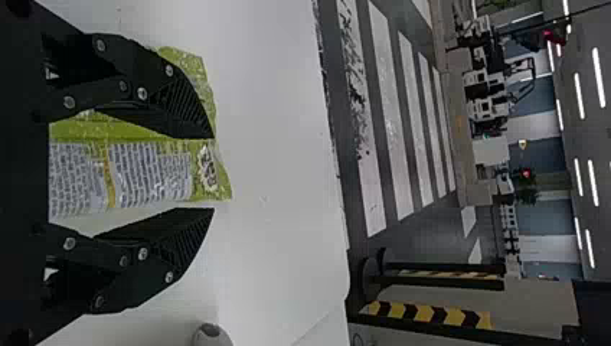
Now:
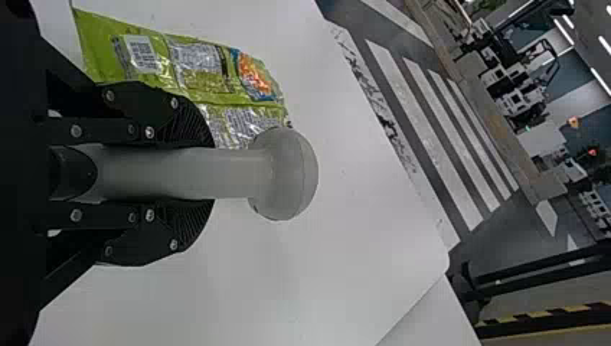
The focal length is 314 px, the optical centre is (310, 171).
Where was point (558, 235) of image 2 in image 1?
[469, 237]
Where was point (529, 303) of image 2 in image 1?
[419, 298]
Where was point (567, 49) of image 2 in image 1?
[545, 74]
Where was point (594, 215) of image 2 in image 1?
[504, 226]
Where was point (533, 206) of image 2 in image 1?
[460, 208]
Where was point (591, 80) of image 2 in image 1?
[553, 109]
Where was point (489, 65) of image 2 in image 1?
[475, 66]
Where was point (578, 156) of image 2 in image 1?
[514, 173]
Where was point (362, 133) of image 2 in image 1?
[304, 150]
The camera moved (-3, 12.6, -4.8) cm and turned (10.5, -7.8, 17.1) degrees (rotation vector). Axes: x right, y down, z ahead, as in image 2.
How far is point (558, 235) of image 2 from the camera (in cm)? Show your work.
In image 1: (469, 237)
Lens distortion: small
Without the rotation = (469, 237) rotated by (-10.5, 7.8, -17.1) degrees = (559, 243)
Parallax in y = 243 − 235 = 8 px, too small to triangulate
Depth ≈ 576.7 cm
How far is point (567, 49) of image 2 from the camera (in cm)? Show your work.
In image 1: (545, 74)
Lens distortion: small
Without the rotation = (545, 74) rotated by (-10.5, 7.8, -17.1) degrees = (567, 53)
Parallax in y = 53 − 49 = 4 px, too small to triangulate
Depth ≈ 1046.6 cm
